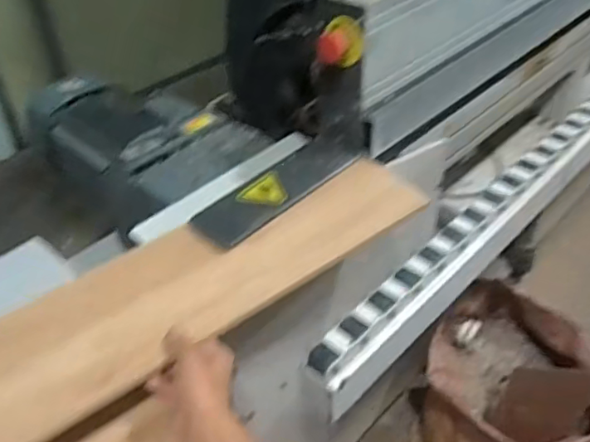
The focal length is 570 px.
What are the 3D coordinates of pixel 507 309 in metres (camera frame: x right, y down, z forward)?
(0.468, 0.195, 1.285)

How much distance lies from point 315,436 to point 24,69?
213.1 centimetres

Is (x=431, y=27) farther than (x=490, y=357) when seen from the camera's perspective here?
No

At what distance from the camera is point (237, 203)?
2.492ft

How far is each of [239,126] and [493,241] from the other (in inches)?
17.96

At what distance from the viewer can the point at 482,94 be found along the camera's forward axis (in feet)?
3.371

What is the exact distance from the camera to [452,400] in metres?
1.149

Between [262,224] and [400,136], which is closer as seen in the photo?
[262,224]

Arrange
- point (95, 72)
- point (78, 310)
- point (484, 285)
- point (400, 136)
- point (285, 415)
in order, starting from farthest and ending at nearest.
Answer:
point (95, 72) → point (484, 285) → point (285, 415) → point (400, 136) → point (78, 310)

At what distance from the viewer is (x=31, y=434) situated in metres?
0.551

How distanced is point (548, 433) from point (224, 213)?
0.757 m

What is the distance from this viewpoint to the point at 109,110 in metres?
1.165

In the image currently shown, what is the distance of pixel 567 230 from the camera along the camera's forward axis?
7.367 ft

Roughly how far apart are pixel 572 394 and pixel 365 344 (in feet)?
2.034

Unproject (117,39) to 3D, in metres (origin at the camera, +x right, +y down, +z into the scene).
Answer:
(-0.797, -0.815, 2.532)

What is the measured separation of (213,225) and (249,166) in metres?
0.176

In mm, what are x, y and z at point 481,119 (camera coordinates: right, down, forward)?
(348, -191, 1078)

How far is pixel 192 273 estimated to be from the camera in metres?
0.689

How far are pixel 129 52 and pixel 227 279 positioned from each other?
2.189 metres

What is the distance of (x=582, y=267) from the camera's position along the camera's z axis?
6.899ft

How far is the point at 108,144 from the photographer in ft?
3.833

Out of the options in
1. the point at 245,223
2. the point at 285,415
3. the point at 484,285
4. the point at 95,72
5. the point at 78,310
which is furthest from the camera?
the point at 95,72
